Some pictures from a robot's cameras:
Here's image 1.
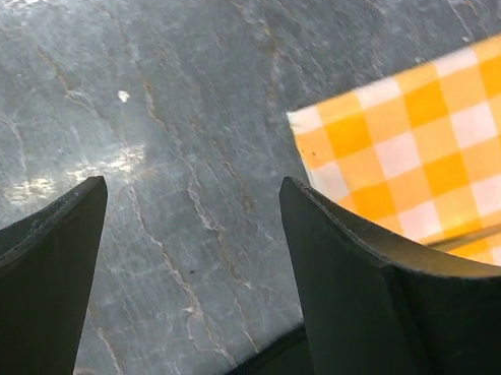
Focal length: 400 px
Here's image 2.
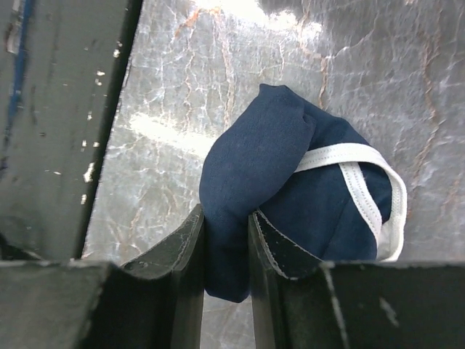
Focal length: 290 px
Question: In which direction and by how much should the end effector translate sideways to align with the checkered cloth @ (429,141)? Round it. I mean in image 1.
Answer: 6 in to the right

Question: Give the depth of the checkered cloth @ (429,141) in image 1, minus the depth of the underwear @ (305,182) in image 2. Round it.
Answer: 5 in

